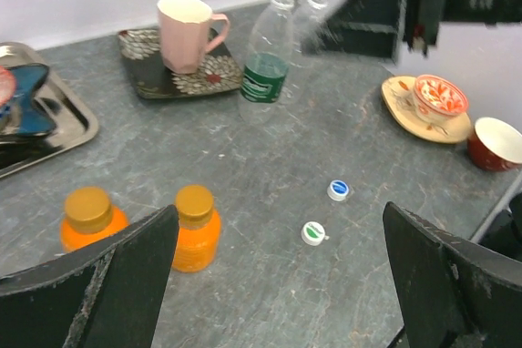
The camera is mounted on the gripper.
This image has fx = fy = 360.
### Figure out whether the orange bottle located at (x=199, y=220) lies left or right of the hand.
Left

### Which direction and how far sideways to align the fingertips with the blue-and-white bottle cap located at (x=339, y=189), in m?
Right by 0.087 m

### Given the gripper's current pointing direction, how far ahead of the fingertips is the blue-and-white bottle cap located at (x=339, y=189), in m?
~0.249 m

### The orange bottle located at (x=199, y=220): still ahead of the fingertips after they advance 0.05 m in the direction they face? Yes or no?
Yes

